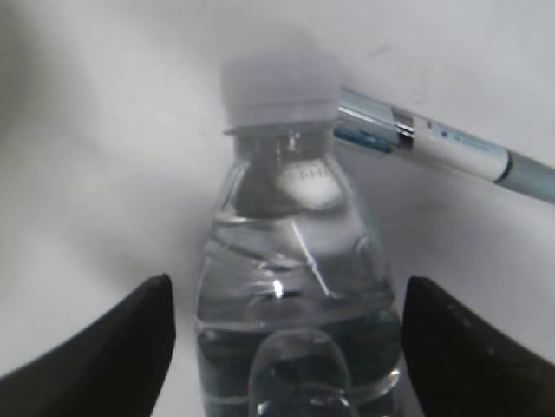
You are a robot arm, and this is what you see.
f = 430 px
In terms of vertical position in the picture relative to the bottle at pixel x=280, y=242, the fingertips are further down.
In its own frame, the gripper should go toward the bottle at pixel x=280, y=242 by 0.1 inches left and 0.4 inches up.
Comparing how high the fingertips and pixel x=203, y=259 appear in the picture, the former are lower.
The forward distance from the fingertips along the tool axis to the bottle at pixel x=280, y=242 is 0.9 inches.
